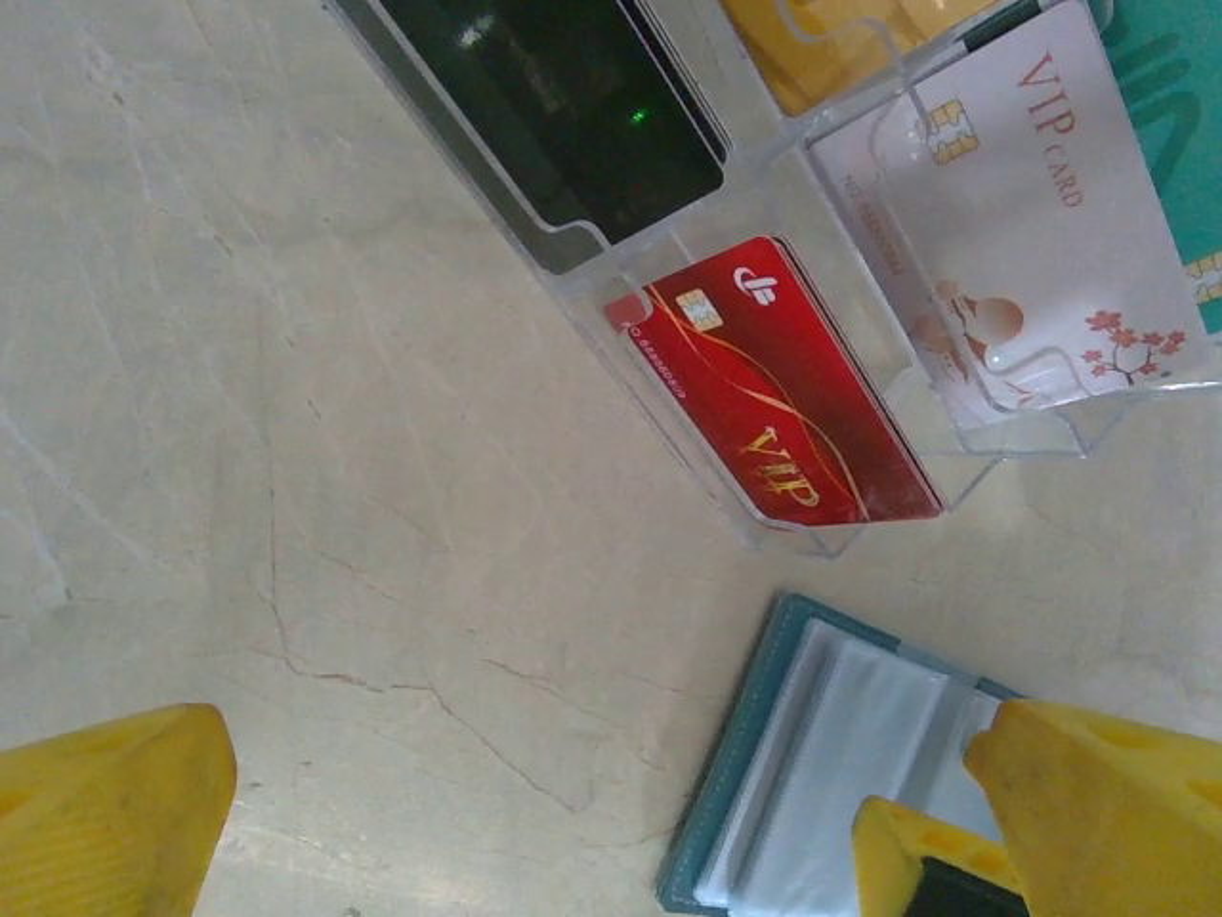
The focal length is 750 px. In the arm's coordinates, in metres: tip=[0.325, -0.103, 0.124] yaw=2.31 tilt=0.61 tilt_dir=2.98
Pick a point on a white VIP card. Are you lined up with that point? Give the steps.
White VIP card: pixel (1032, 230)
Going straight down, the gripper lands at: (401, 571)
Offset right in the image ≈ 0.115 m
Offset up in the image ≈ 0.077 m
Image right, in the arm's axes = (cos(yaw), sin(yaw)) = (cos(2.31), sin(2.31)) = (-0.674, 0.739)
Image up, in the arm's axes = (-sin(yaw), cos(yaw)) = (-0.739, -0.674)
Move = offset right × image right + offset up × image up = 0.115 × (-0.674, 0.739) + 0.077 × (-0.739, -0.674) = (-0.134, 0.033) m
New position = tip + move = (0.325, -0.103) + (-0.134, 0.033) = (0.191, -0.070) m
Distance to move = √((-0.134)² + 0.033²) = 0.138 m
Lined up (within 0.02 m)? 0.138 ≥ 0.02, so no
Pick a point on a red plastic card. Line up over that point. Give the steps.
Red plastic card: pixel (785, 411)
Going straight down, the gripper lands at: (401, 571)
Offset right in the image ≈ 0.088 m
Offset up in the image ≈ 0.037 m
Image right, in the arm's axes = (cos(yaw), sin(yaw)) = (cos(2.31), sin(2.31)) = (-0.674, 0.739)
Image up, in the arm's axes = (-sin(yaw), cos(yaw)) = (-0.739, -0.674)
Move = offset right × image right + offset up × image up = 0.088 × (-0.674, 0.739) + 0.037 × (-0.739, -0.674) = (-0.087, 0.040) m
New position = tip + move = (0.325, -0.103) + (-0.087, 0.040) = (0.238, -0.063) m
Distance to move = √((-0.087)² + 0.040²) = 0.096 m
Lined up before moving (within 0.02 m)? 0.096 ≥ 0.02, so no
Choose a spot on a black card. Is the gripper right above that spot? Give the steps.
Black card: pixel (552, 96)
Going straight down, the gripper lands at: (401, 571)
Offset right in the image ≈ 0.024 m
Offset up in the image ≈ 0.104 m
Image right, in the arm's axes = (cos(yaw), sin(yaw)) = (cos(2.31), sin(2.31)) = (-0.674, 0.739)
Image up, in the arm's axes = (-sin(yaw), cos(yaw)) = (-0.739, -0.674)
Move = offset right × image right + offset up × image up = 0.024 × (-0.674, 0.739) + 0.104 × (-0.739, -0.674) = (-0.093, -0.052) m
New position = tip + move = (0.325, -0.103) + (-0.093, -0.052) = (0.232, -0.155) m
Distance to move = √((-0.093)² + (-0.052)²) = 0.107 m
Lined up (within 0.02 m)? 0.107 ≥ 0.02, so no
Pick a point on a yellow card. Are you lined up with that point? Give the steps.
Yellow card: pixel (841, 29)
Going straight down, the gripper lands at: (401, 571)
Offset right in the image ≈ 0.073 m
Offset up in the image ≈ 0.114 m
Image right, in the arm's axes = (cos(yaw), sin(yaw)) = (cos(2.31), sin(2.31)) = (-0.674, 0.739)
Image up, in the arm's axes = (-sin(yaw), cos(yaw)) = (-0.739, -0.674)
Move = offset right × image right + offset up × image up = 0.073 × (-0.674, 0.739) + 0.114 × (-0.739, -0.674) = (-0.133, -0.023) m
New position = tip + move = (0.325, -0.103) + (-0.133, -0.023) = (0.192, -0.126) m
Distance to move = √((-0.133)² + (-0.023)²) = 0.135 m
Lined up (within 0.02 m)? 0.135 ≥ 0.02, so no
